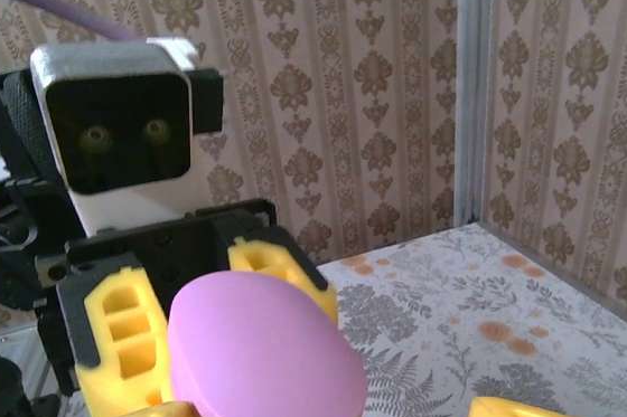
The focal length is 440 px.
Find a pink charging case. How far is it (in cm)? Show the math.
Pixel: (273, 381)
Endpoints: (197, 412), (355, 351)
Size in pixels = √((355 - 197)² + (412 - 351)²) = 169 px
Physical size ≈ 3.9 cm
Depth = focal length × physical size / size in pixels = 440 × 3.9 / 169 = 10.2 cm
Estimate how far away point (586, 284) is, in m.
0.659
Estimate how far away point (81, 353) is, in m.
0.117
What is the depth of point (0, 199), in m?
0.248
